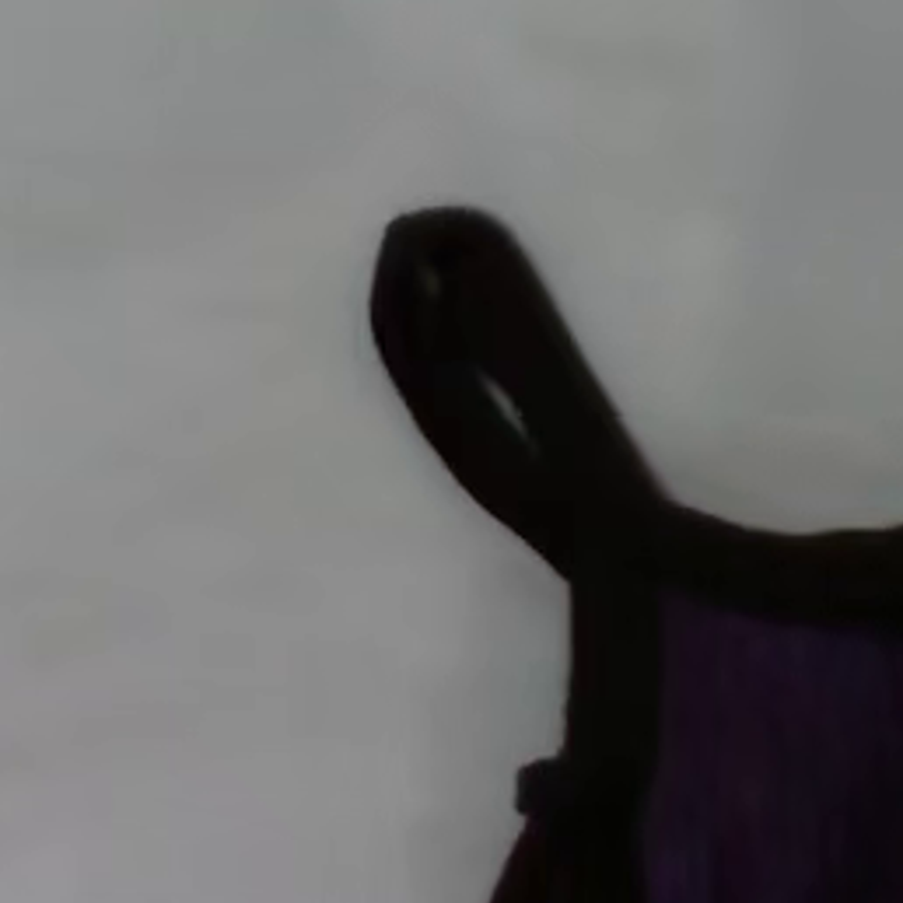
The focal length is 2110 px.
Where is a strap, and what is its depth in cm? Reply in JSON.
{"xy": [439, 334], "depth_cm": 22.3}
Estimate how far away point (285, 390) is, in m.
0.223
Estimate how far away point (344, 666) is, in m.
0.215
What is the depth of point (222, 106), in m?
0.232
